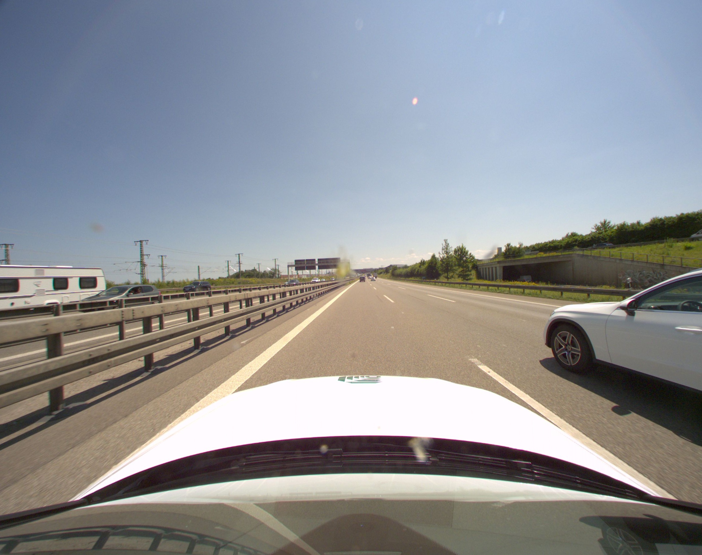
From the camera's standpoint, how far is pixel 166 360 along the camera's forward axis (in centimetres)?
515

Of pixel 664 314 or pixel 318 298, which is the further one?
pixel 318 298

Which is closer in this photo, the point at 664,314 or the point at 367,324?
the point at 664,314

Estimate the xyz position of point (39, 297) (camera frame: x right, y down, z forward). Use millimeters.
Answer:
(-16102, 1066, 13360)

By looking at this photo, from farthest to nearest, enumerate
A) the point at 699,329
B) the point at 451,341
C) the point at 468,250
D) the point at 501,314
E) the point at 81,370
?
the point at 468,250, the point at 501,314, the point at 451,341, the point at 81,370, the point at 699,329

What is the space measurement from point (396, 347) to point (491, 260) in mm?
82044

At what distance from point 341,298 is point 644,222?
70.3 metres

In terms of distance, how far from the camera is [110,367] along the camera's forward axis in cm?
332

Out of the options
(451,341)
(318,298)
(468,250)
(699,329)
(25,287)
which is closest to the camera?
(699,329)

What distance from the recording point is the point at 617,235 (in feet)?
192

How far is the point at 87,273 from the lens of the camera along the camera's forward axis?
1577 centimetres

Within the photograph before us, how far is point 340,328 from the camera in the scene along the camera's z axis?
26.0 feet

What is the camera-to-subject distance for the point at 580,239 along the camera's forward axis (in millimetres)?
67866

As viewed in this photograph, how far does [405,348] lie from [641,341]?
11.5ft

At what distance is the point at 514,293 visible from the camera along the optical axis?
21112mm

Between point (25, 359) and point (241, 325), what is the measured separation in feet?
15.1

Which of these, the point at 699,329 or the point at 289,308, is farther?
the point at 289,308

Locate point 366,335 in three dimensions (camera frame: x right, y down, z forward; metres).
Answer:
(0.27, 1.55, 6.90)

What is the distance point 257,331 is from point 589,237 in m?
83.7

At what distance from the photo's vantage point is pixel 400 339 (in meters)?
6.39

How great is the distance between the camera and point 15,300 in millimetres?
12471

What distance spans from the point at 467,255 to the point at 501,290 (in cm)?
2937

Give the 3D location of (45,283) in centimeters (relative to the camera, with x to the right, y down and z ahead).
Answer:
(-1622, 40, 1371)
